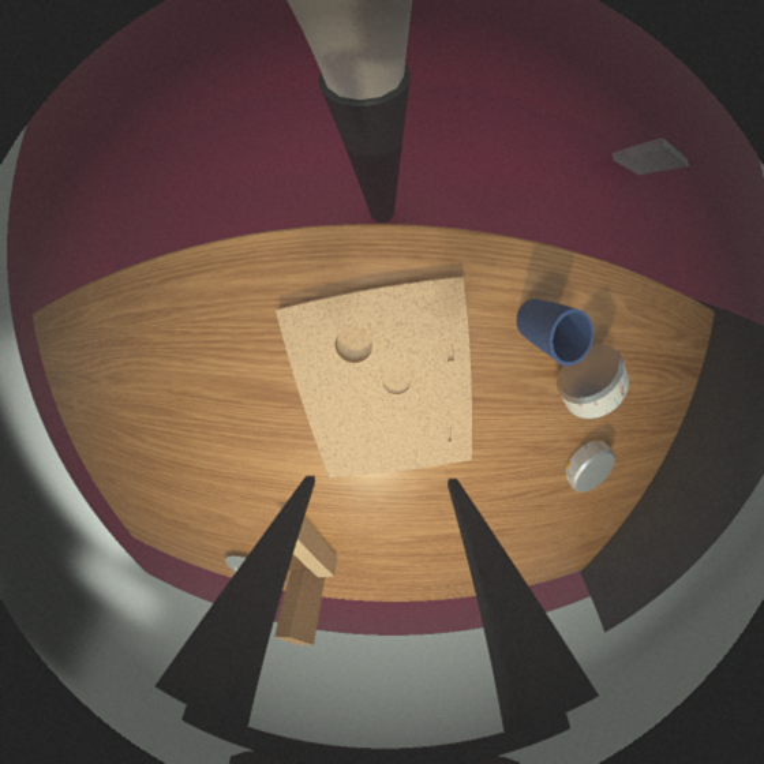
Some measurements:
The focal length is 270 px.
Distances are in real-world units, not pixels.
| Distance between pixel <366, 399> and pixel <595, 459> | 0.336 metres |
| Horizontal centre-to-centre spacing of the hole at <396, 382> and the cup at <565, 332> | 0.165 metres |
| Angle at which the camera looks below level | 66 deg |
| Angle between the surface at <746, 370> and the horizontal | 90 deg |
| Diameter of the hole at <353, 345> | 0.037 metres |
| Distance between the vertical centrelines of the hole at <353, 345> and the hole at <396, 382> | 0.058 metres |
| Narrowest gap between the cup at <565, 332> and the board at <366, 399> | 0.057 metres |
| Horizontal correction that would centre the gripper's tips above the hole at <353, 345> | 0.038 metres |
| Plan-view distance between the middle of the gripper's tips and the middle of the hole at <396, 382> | 0.020 metres |
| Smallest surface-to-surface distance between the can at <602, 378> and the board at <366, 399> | 0.102 metres |
